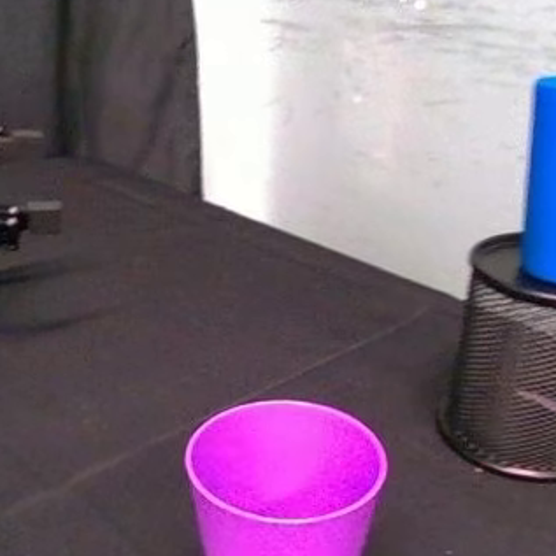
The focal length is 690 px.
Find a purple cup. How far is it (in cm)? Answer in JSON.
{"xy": [285, 472], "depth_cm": 26.2}
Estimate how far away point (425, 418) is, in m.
0.389
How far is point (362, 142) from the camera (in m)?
0.907
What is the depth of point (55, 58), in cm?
84.0
